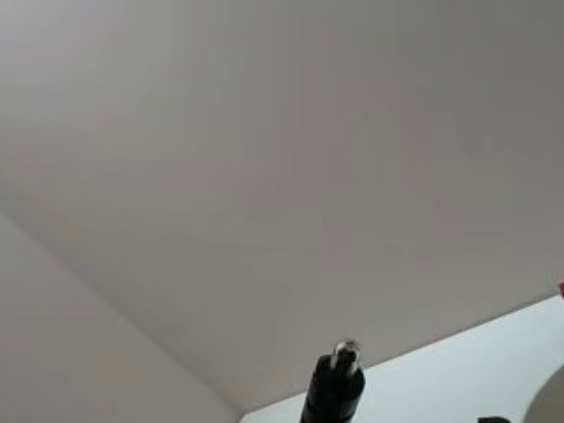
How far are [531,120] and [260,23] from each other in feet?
0.728

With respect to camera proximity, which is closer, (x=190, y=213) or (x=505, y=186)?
(x=505, y=186)

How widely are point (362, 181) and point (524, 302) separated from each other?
0.182 meters

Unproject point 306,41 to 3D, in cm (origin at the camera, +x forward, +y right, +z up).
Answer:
(54.5, 2.0, 13.3)

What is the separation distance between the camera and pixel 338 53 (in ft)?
1.768

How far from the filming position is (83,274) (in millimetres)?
898

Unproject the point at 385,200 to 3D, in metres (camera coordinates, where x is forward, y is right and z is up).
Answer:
(0.608, 0.092, 0.009)

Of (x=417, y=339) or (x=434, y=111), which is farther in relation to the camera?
(x=417, y=339)

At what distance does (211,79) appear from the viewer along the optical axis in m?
0.614

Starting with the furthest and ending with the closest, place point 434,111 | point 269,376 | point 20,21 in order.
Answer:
point 269,376
point 20,21
point 434,111

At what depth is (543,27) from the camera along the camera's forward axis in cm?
45.4

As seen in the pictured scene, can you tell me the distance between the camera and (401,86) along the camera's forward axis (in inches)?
20.88

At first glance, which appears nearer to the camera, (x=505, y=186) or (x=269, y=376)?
(x=505, y=186)

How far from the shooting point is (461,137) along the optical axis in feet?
1.749

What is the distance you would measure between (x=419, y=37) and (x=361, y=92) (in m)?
0.070

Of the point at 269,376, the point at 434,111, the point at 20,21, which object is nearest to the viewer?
the point at 434,111

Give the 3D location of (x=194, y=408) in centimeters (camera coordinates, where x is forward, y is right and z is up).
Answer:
(91.5, -11.6, -26.2)

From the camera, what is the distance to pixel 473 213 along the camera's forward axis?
0.572 meters

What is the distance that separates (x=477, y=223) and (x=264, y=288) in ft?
0.898

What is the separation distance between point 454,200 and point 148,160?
1.047 feet

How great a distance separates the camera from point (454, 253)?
0.607 meters

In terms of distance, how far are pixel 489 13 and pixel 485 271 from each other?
237 mm

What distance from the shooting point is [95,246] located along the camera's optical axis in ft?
2.792
